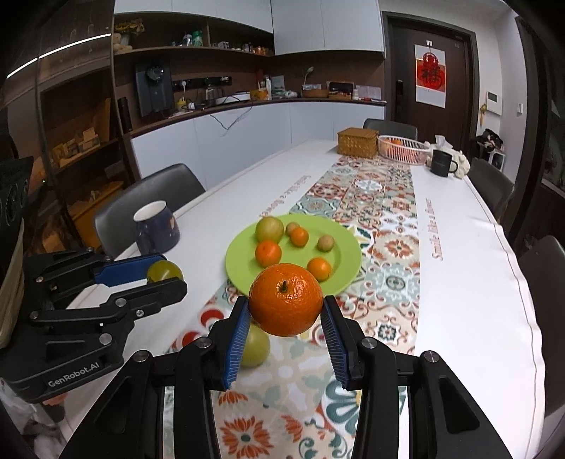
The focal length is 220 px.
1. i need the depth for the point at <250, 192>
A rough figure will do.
59 centimetres
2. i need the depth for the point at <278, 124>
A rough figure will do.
168 centimetres
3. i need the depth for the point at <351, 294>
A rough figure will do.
29 centimetres
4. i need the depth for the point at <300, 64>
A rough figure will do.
166 centimetres
